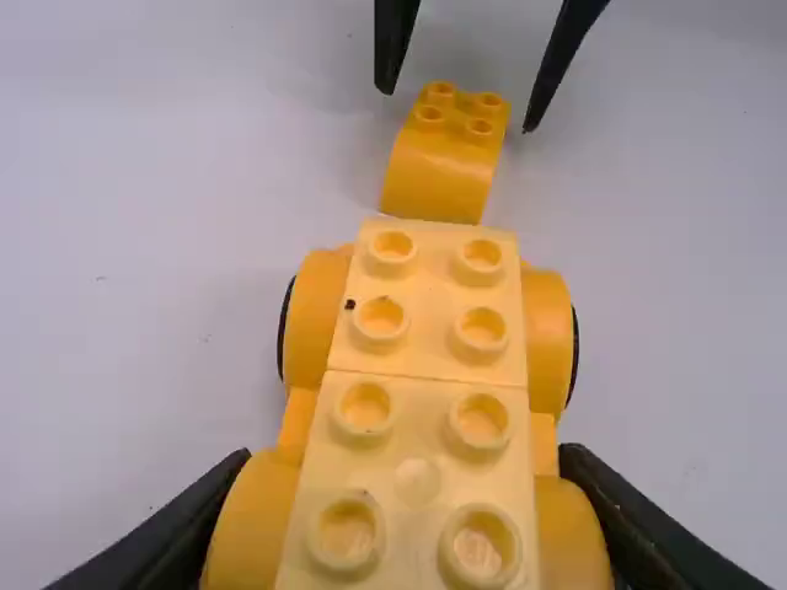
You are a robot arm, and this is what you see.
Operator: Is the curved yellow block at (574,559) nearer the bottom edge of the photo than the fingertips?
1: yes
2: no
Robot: 1: yes
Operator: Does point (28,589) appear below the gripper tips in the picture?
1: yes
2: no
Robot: 1: yes
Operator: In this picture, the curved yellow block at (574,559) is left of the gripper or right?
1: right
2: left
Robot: 1: right
